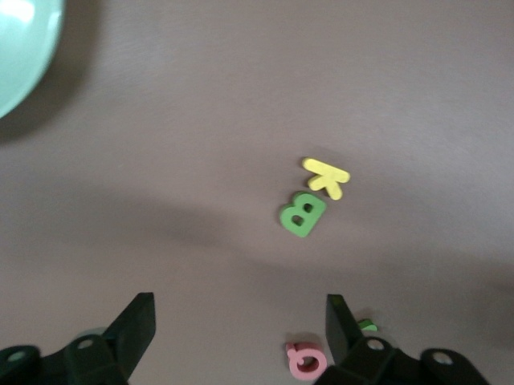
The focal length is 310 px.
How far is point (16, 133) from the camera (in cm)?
21.0
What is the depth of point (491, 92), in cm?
21.7
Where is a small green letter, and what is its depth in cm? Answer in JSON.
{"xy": [300, 216], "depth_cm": 22.5}
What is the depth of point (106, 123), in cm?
21.1
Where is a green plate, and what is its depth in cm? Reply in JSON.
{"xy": [30, 23], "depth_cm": 18.5}
